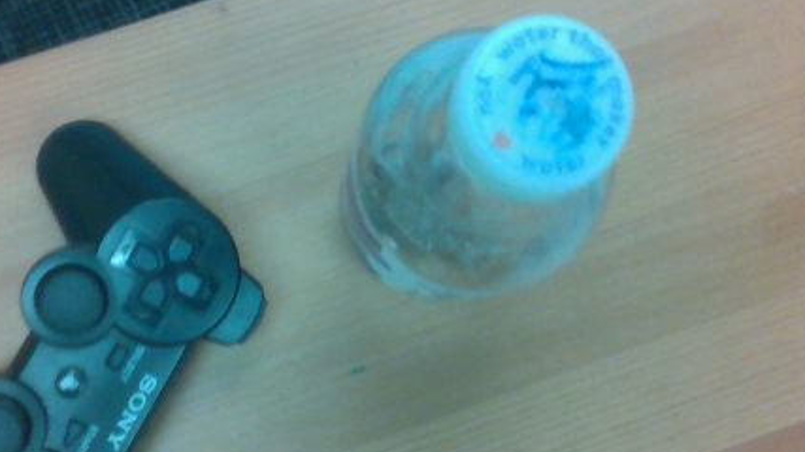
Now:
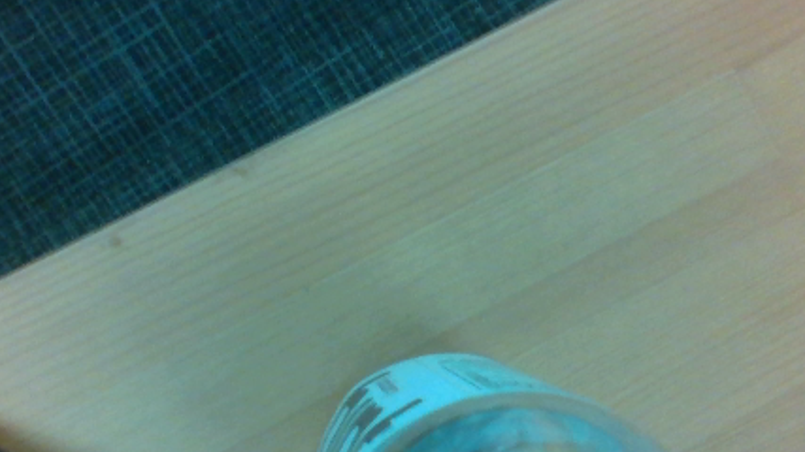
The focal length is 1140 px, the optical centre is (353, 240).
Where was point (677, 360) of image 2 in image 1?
[624, 158]
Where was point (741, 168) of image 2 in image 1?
[691, 23]
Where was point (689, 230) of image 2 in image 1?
[645, 63]
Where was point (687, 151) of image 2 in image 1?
[652, 5]
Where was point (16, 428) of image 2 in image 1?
[130, 132]
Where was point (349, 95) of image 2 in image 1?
hidden
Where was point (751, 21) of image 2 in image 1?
out of view
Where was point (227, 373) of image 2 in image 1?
[288, 117]
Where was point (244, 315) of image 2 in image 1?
[306, 77]
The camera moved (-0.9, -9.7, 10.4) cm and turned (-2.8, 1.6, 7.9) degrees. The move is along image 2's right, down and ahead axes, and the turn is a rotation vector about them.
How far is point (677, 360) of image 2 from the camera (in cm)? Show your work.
Match in image 1: (624, 158)
Lens distortion: small
Corrected for the turn = (624, 158) rotated by (2.8, -1.6, -7.9) degrees = (574, 68)
Disparity in y = 68 - 360 = -292 px
Pixels from centre = 68 - 240 = -172 px
Depth = (focal length * move down - pixels from centre * move ahead) / disparity = (1140 * (-9.7) - (-172) * 10.4) / (-292) = (-11058 - (-1788.8)) / (-292) = -9269.2 / (-292) = 31.7 cm
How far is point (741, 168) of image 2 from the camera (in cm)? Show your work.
Match in image 1: (691, 23)
Lens distortion: small
Corrected for the turn = (691, 23) rotated by (2.8, -1.6, -7.9) degrees = (624, -76)
Disparity in y = -76 - 168 = -244 px
Pixels from centre = -76 - 240 = -316 px
Depth = (focal length * move down - pixels from centre * move ahead) / disparity = (1140 * (-9.7) - (-316) * 10.4) / (-244) = (-11058 - (-3286.4)) / (-244) = -7771.6 / (-244) = 31.9 cm
